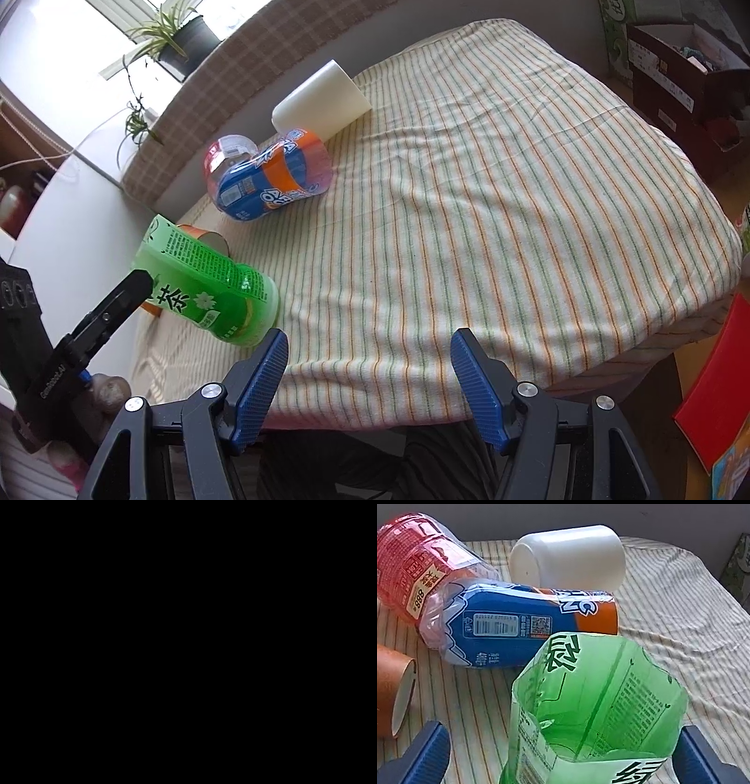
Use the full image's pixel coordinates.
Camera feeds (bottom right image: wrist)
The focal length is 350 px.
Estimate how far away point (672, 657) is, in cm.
31.8
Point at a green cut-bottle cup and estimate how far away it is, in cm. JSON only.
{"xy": [589, 742], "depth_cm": 15.6}
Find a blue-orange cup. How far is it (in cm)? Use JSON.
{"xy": [522, 624], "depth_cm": 23.0}
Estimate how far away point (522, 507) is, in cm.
50.6
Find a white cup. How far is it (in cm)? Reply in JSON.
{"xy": [567, 556], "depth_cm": 29.6}
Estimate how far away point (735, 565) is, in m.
0.771
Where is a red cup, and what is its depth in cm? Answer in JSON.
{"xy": [415, 562], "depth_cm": 22.9}
